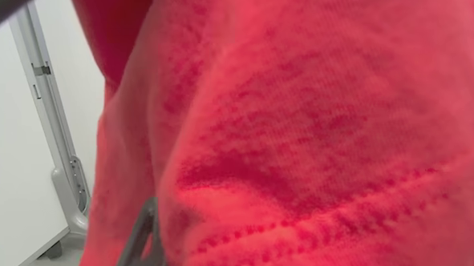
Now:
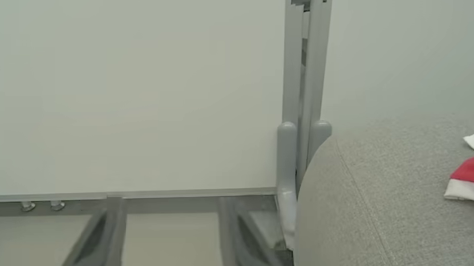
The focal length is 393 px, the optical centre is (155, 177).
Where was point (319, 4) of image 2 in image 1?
out of view
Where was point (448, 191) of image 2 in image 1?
out of view
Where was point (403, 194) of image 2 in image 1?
out of view
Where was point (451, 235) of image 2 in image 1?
out of view
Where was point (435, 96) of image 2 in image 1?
out of view
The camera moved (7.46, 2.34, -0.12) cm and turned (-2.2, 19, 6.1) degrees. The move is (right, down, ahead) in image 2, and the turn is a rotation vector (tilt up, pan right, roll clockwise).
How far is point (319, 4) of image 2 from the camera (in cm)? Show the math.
Match in image 1: out of view, so can't triangulate
Estimated depth ~ 70.2 cm
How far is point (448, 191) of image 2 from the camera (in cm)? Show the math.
Match in image 1: out of view, so can't triangulate
Estimated depth ~ 34.2 cm
